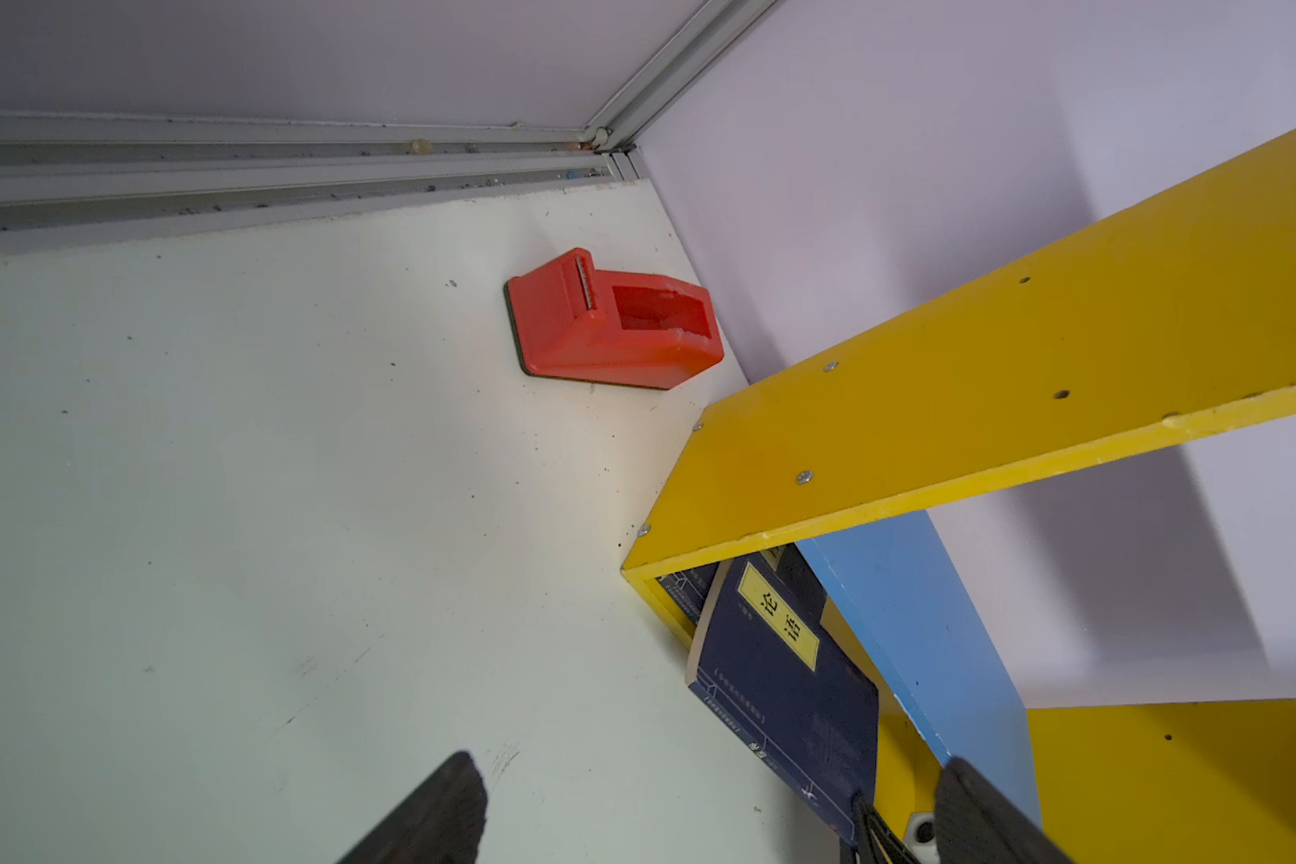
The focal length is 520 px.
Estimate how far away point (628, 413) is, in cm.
42.4
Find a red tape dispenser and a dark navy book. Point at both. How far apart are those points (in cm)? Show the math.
Red tape dispenser: at (616, 321), depth ≈ 35.4 cm
Dark navy book: at (783, 674), depth ≈ 37.5 cm
Gap in the image plane ≈ 25.8 cm
Depth gap = 37.5 - 35.4 = 2.1 cm
Straight-line distance = sqrt(gap in the image plane^2 + depth gap^2) = sqrt(25.8^2 + 2.1^2) = 25.9 cm
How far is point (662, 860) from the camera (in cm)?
33.7
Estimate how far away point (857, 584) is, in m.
0.330
